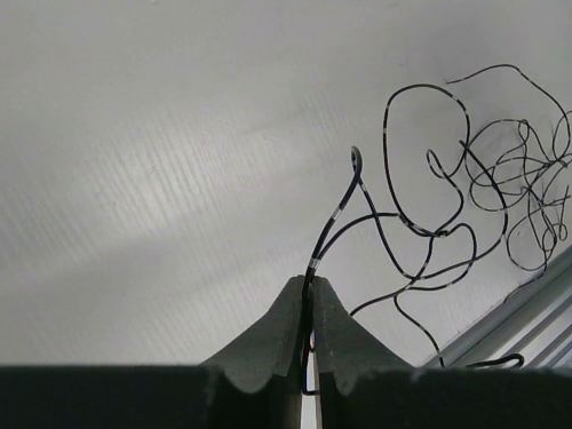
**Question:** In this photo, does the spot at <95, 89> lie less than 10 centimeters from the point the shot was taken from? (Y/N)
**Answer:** N

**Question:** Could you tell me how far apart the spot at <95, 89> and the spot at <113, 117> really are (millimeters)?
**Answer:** approximately 16 millimeters

